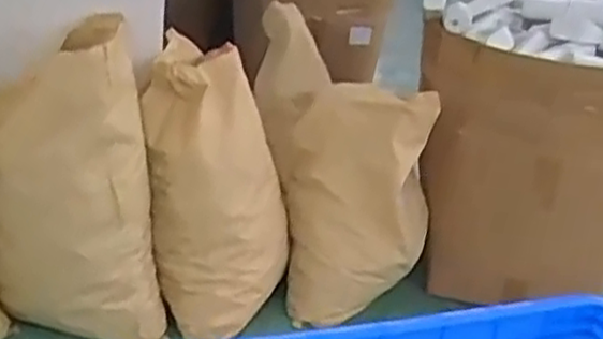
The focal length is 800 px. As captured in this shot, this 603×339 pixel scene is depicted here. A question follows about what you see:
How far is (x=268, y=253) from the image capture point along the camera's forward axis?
170.3 cm

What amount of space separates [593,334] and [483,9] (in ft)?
3.367

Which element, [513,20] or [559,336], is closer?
[559,336]

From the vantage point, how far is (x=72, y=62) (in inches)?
59.37

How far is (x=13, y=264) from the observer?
163.5cm

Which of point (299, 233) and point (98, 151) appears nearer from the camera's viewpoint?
point (98, 151)

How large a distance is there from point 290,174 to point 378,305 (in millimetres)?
364

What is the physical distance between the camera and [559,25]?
5.228ft

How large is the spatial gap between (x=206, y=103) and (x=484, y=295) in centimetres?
80.8

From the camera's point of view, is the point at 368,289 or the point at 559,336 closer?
the point at 559,336

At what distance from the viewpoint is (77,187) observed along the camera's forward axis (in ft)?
5.203

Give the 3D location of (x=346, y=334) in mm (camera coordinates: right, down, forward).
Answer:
(40, 148, 720)

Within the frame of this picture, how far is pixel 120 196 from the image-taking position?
1.634 m

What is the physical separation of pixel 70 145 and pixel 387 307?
2.613 ft

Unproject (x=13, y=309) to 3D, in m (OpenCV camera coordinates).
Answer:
(-0.601, 0.292, 1.690)

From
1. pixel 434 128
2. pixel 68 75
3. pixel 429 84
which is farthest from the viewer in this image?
pixel 429 84

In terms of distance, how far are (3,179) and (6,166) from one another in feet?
0.121

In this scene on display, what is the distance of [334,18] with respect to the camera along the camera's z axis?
2495mm

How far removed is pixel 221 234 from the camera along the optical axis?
168.3 cm

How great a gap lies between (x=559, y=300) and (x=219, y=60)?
3.576ft

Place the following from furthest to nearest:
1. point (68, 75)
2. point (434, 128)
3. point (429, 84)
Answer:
point (429, 84), point (434, 128), point (68, 75)

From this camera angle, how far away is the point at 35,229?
157.1 centimetres

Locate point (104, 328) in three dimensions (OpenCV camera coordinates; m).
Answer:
(-0.410, 0.332, 1.682)
